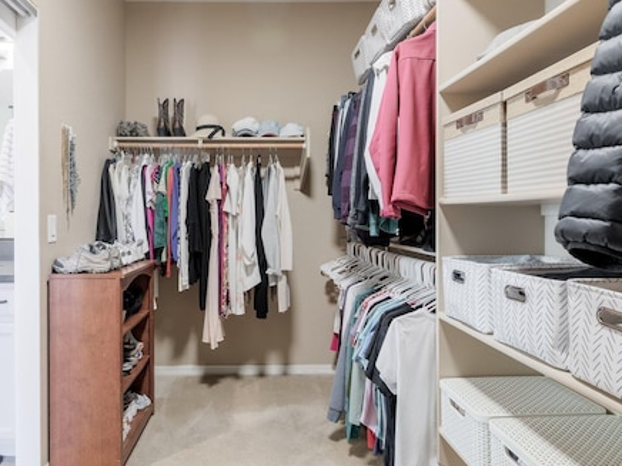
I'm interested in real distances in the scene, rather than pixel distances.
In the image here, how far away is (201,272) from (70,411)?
1.07 m

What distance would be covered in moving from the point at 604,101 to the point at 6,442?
2.67 metres

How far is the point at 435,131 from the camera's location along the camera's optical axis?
153 centimetres

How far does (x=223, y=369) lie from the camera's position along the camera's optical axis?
3.15 metres

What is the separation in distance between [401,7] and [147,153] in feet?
6.40

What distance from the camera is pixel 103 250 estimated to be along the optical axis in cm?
195

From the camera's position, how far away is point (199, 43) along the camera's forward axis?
3051 millimetres

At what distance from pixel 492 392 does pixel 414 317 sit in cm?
33

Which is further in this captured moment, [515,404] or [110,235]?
[110,235]

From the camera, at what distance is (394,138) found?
5.21 ft

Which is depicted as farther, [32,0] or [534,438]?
[32,0]

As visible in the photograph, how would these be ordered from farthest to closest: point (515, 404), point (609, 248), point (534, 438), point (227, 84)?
point (227, 84) → point (515, 404) → point (534, 438) → point (609, 248)

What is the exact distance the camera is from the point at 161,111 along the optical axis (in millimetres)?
2802

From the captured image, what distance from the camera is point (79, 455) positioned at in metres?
1.84

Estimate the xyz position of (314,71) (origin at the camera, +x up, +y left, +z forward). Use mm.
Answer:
(1258, -16, 3152)

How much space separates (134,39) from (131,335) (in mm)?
2218

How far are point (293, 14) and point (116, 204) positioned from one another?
6.43 ft

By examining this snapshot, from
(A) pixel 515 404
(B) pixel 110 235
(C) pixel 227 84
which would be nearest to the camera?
(A) pixel 515 404

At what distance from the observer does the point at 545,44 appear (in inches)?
43.4

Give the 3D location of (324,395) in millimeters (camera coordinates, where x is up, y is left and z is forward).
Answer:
(-1107, -78, 2863)

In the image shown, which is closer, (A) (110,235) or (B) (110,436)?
(B) (110,436)

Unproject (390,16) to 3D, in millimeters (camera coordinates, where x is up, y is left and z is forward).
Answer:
(1015, -362, 1912)

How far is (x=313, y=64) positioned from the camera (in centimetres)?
314
